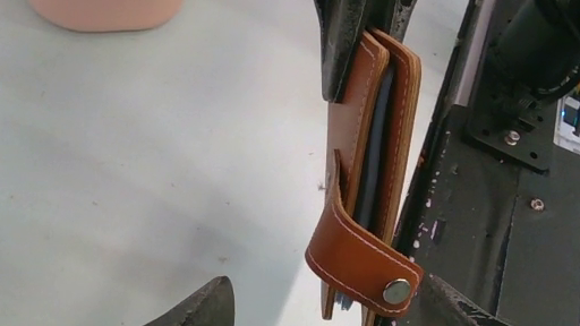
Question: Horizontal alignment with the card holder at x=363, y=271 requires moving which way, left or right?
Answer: right

